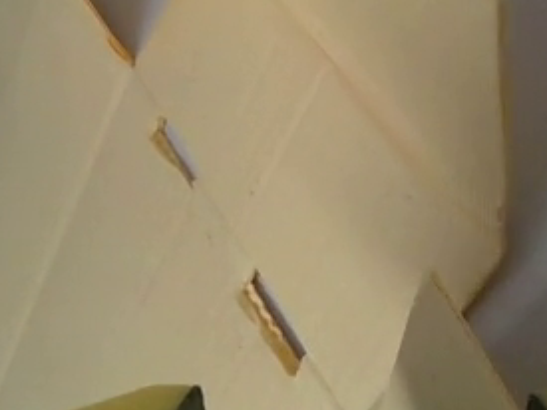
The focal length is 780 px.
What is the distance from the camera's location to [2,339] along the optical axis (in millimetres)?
236

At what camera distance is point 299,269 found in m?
0.134

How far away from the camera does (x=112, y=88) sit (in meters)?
0.184

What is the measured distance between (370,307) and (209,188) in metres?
0.048

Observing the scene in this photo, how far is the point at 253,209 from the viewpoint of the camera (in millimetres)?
144

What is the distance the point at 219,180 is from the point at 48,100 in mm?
80

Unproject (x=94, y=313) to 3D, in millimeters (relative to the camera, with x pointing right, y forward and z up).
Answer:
(-42, 192, -25)

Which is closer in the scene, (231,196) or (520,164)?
(520,164)

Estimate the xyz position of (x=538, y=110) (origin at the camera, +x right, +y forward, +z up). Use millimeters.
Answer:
(35, 100, 12)

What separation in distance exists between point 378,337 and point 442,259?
0.018 metres

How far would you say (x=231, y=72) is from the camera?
5.84 inches

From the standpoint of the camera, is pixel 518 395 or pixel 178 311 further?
pixel 178 311

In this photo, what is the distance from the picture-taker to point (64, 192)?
0.204m

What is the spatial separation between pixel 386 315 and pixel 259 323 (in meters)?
0.032

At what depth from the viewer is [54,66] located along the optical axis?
0.208 m

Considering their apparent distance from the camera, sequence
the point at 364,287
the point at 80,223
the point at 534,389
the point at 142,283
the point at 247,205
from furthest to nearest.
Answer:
the point at 80,223 → the point at 142,283 → the point at 247,205 → the point at 364,287 → the point at 534,389

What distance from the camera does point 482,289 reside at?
107mm

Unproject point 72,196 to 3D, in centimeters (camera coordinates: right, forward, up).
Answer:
(-4.9, 20.1, 0.3)

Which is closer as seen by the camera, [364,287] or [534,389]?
[534,389]

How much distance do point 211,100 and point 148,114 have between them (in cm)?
2.4

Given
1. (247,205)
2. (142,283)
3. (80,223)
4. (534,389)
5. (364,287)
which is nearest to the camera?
(534,389)

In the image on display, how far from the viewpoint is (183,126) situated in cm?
16.1

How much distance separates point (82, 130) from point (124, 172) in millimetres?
23
